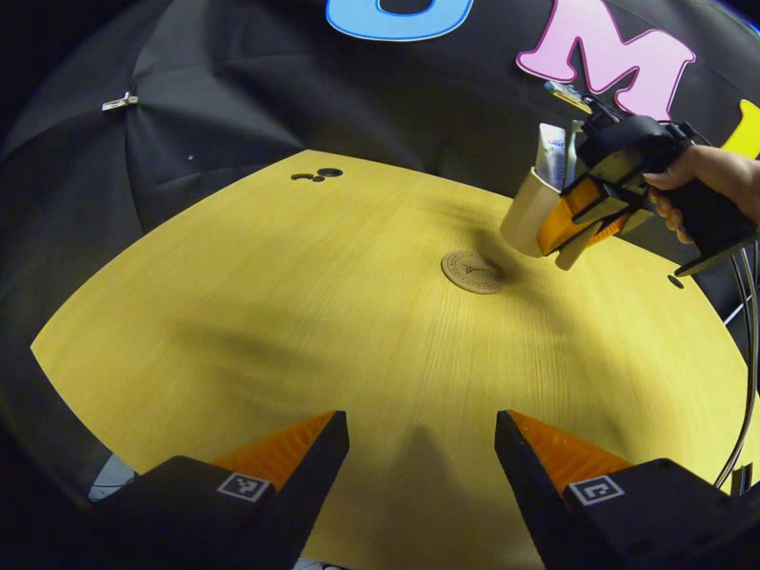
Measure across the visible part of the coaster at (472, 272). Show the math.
Real size ~ 8.8 cm
Edge pixels: (442, 261), (503, 283)
Size in the image = sqrt((503 - 442)**2 + (283 - 261)**2) = 65 px
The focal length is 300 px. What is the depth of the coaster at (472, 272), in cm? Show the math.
Distance from the camera = focal length * real size / size in the image = 300 * 8.8 / 65 = 40.6 cm
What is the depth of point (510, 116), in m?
0.516
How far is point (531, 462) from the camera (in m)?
0.095
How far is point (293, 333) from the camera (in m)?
0.262
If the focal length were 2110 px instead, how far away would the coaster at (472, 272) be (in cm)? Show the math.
Distance from the camera = focal length * real size / size in the image = 2110 * 8.8 / 65 = 285.7 cm
